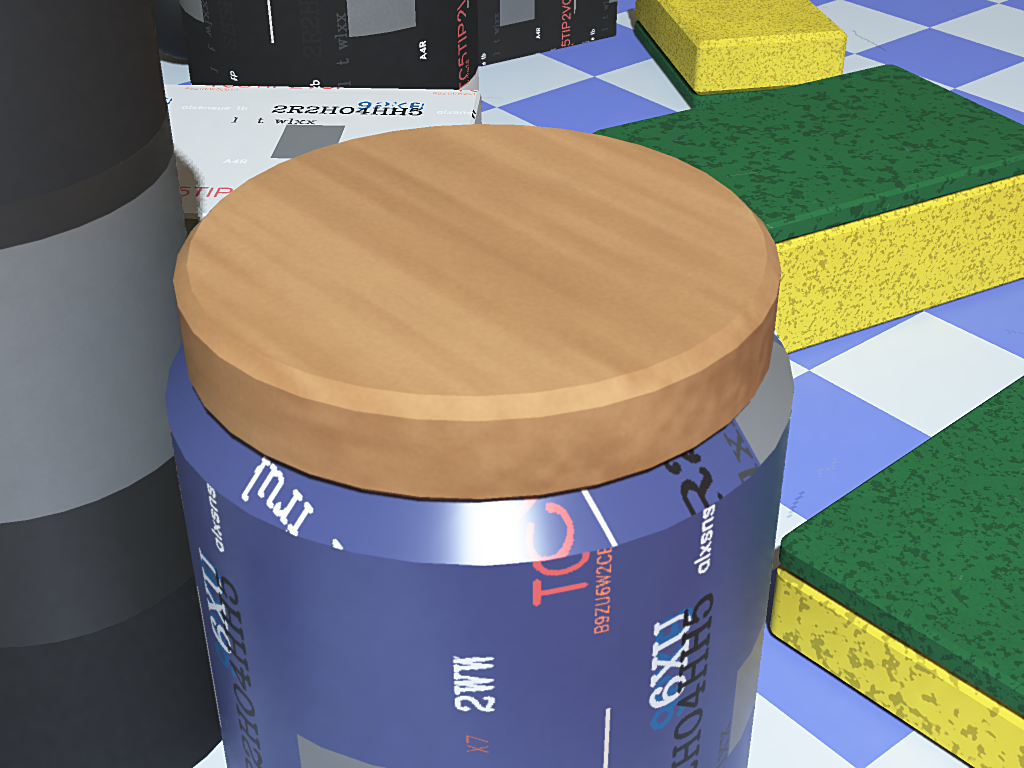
Which has more distance from the camera: the sponge at (739, 45) or the jar at (481, 454)?
sponge
What's the distance to the spot at (1007, 233) from the camera position? Give it in centimeters. A rough figure will do. Number only.
39
Compute the depth of the spot at (657, 467) in camera coordinates. Give it in centimeters. A rough figure will do. Number only.
17
